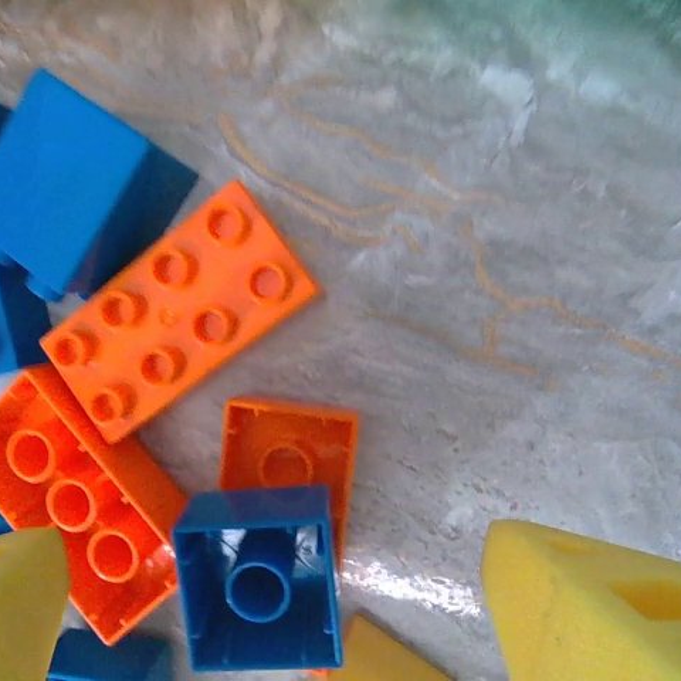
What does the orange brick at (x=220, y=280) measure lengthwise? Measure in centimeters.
Roughly 6 centimeters.
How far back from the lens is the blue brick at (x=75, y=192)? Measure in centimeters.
Roughly 12 centimeters.
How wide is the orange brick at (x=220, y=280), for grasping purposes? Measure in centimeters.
Roughly 3 centimeters.
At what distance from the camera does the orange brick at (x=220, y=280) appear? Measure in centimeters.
Roughly 12 centimeters.
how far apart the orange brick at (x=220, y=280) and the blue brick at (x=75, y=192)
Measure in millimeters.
Roughly 36 millimeters.
